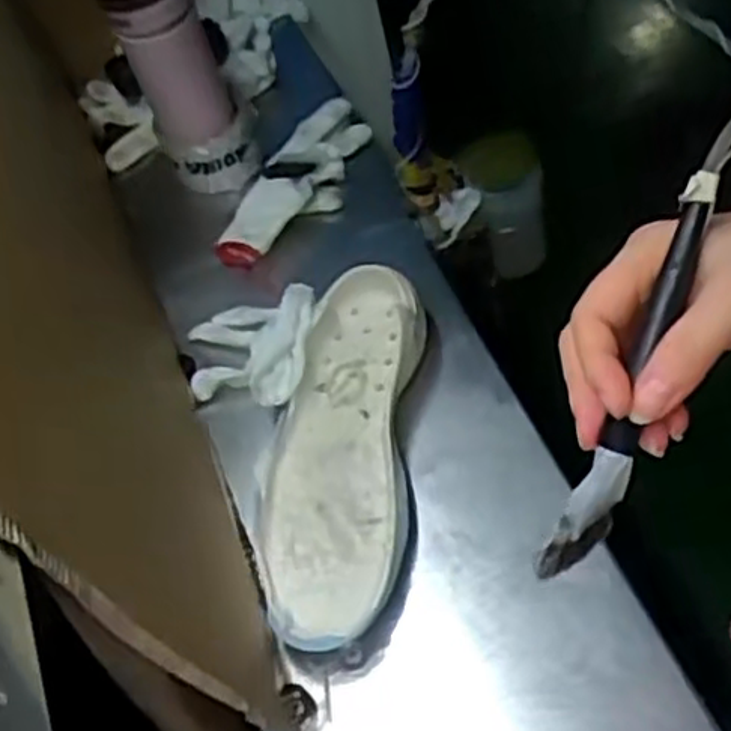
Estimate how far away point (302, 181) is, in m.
0.818
